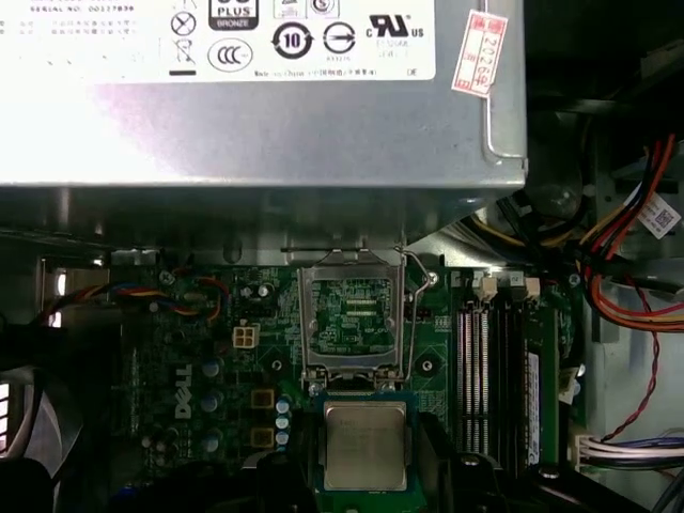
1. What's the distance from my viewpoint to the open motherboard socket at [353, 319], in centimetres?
21.2 cm
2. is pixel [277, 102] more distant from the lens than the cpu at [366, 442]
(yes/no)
no
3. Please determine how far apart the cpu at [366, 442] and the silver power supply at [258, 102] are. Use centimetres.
12.5 cm
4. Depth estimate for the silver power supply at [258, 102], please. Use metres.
0.073 m
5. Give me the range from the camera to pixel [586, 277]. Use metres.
0.186 m
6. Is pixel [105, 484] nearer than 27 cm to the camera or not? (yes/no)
yes
